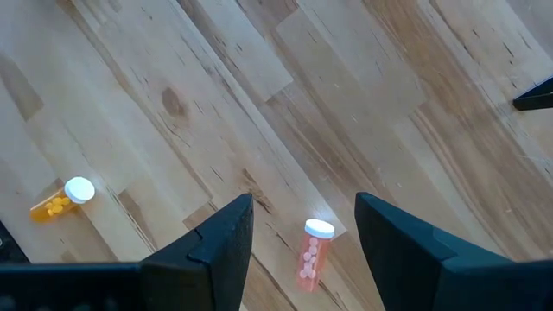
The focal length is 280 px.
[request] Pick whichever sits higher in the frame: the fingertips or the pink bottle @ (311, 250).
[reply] the fingertips
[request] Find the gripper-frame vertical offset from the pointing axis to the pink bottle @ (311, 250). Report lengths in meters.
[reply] 0.122 m down
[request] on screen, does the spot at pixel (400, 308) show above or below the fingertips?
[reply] below
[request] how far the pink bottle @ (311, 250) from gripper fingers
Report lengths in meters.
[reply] 0.174 m
